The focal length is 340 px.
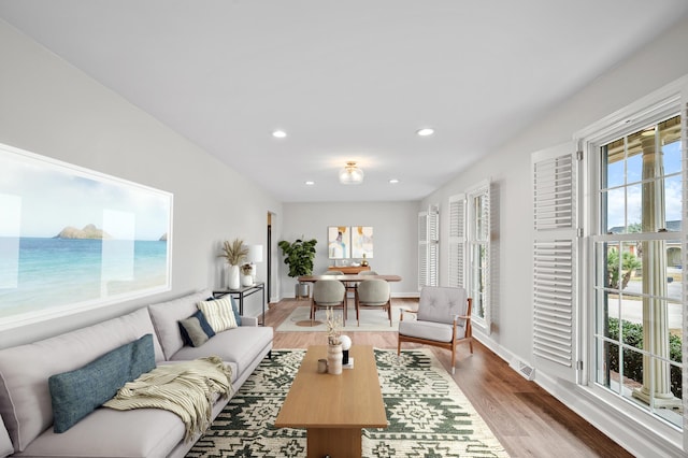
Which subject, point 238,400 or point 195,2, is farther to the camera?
point 238,400

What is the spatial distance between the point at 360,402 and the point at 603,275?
2.19 m

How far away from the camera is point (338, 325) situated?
2859mm

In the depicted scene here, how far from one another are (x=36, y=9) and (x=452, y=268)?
610 cm

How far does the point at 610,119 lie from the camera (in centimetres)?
249

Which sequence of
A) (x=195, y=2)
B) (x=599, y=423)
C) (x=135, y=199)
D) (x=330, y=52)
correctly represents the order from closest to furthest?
(x=195, y=2) < (x=330, y=52) < (x=599, y=423) < (x=135, y=199)

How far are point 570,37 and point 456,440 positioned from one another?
2.78 metres

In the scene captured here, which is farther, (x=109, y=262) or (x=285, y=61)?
(x=109, y=262)

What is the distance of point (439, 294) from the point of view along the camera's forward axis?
4.57 metres

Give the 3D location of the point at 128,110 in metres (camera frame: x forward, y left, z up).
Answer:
(2.97, 1.88, 1.04)

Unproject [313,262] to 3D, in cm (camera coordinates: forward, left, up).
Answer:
(943, 85, -94)

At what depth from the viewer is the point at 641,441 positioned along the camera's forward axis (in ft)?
7.30

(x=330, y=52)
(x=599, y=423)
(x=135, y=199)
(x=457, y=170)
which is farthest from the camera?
(x=457, y=170)

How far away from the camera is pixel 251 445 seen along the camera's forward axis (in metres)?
2.40

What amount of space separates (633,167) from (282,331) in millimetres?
4938

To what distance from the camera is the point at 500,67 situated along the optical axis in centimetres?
238

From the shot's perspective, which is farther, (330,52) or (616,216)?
(616,216)

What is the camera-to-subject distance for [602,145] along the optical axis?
2.77m

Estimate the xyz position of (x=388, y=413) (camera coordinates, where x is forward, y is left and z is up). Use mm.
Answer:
(2855, -374, -1547)

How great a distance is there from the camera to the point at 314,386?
8.13 feet

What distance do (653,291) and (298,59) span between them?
282cm

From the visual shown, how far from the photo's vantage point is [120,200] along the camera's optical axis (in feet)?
9.47

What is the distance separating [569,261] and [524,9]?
6.86 ft
